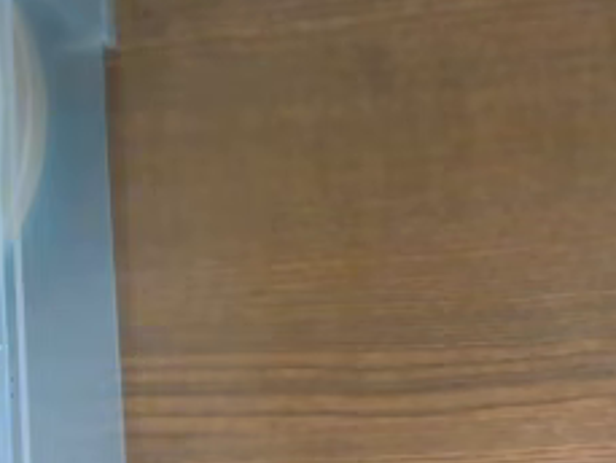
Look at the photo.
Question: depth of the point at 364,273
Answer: 38.7 cm

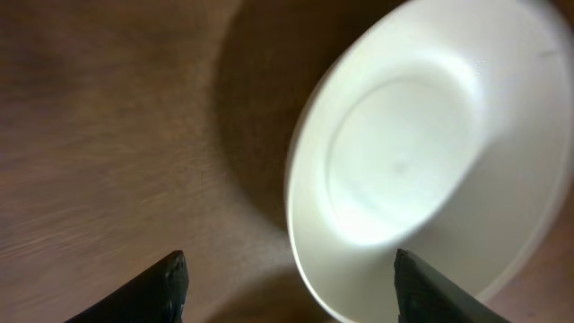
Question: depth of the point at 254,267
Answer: 19.3 cm

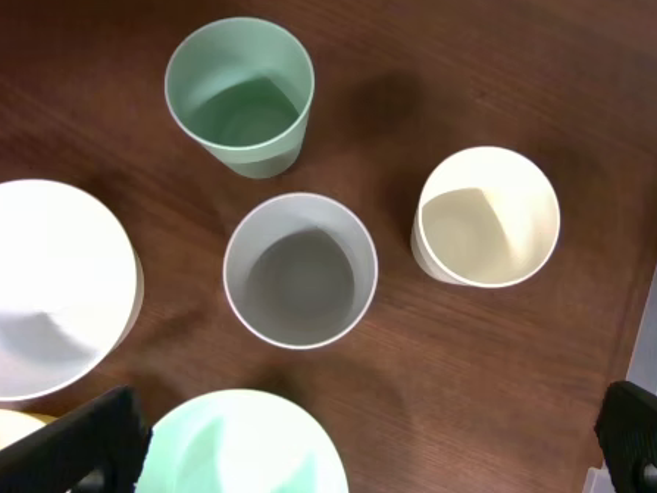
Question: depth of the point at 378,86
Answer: 34.9 cm

